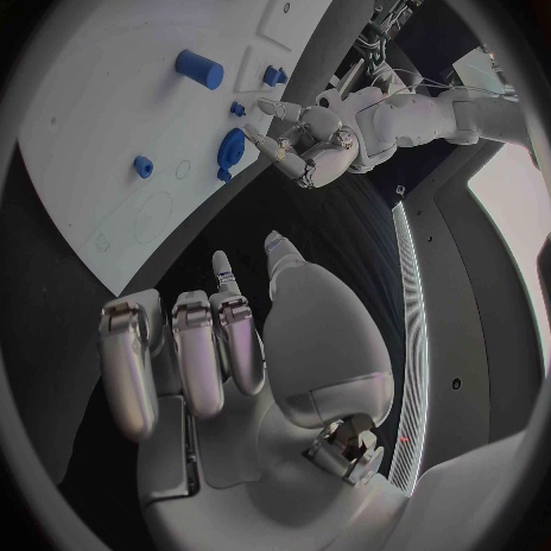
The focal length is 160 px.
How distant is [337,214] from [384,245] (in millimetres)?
896

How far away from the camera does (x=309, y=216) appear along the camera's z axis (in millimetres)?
1046

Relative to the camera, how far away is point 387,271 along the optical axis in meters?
1.483

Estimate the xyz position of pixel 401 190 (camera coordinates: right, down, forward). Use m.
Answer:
(2.416, -1.293, 2.309)

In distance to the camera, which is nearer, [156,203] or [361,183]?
[156,203]

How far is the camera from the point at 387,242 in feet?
5.872

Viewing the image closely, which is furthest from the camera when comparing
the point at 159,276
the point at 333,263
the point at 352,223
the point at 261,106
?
the point at 352,223

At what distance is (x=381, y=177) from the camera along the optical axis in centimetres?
237.2

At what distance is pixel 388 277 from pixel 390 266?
0.615ft

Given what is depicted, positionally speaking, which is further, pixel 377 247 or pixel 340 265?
pixel 377 247

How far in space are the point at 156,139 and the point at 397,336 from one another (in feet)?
5.688

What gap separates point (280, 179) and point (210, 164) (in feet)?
2.942

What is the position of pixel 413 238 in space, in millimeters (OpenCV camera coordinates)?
(2032, -438, 1794)

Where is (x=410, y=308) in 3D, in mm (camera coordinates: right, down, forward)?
(1471, 284, 1357)

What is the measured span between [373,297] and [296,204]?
2.823ft

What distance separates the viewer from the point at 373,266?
1325 millimetres

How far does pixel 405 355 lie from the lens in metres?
1.112

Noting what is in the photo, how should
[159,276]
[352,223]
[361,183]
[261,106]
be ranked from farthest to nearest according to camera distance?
[361,183], [352,223], [159,276], [261,106]

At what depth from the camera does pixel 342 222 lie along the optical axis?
127.4cm

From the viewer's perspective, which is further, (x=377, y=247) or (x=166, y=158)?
(x=377, y=247)

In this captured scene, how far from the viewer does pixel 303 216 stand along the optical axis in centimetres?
100.9

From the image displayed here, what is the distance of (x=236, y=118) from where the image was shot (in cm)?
19.2

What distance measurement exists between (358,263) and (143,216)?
1.341 metres
